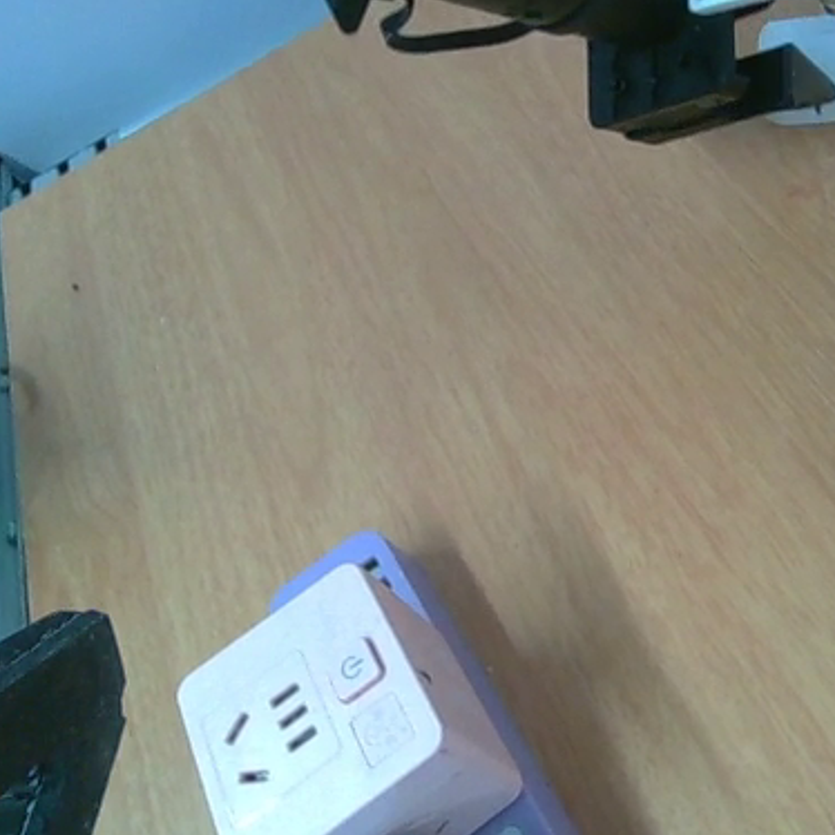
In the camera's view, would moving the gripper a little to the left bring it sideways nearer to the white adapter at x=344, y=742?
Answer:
yes
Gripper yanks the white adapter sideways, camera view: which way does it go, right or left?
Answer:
right
